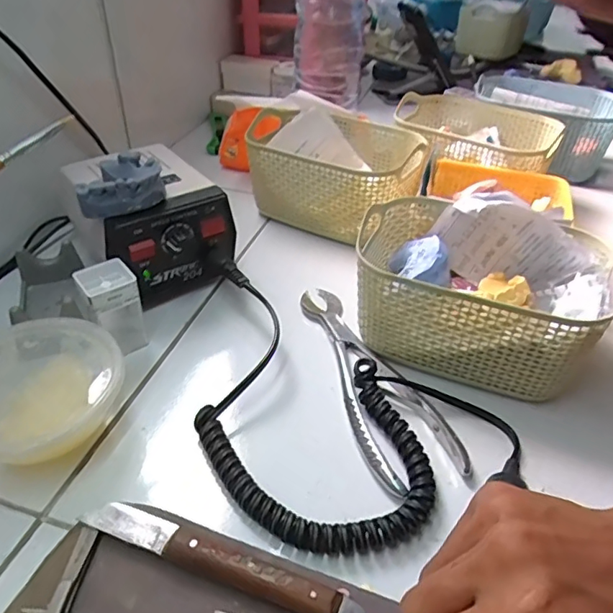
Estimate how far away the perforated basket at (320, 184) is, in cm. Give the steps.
Edge pixels: (248, 155), (429, 155)
True size across the line of sight ≈ 18.8 cm
Size in the image = 429 − 248 = 181 px
Focal length ≈ 520 px
Depth = focal length × true size / size in the image = 520 × 18.8 / 181 = 54.0 cm
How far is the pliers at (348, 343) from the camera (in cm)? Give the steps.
Edge pixels: (322, 289), (465, 479)
True size across the line of sight ≈ 17.0 cm
Size in the image = √((465 − 322)² + (479 − 289)²) = 238 px
Depth = focal length × true size / size in the image = 520 × 17.0 / 238 = 37.1 cm
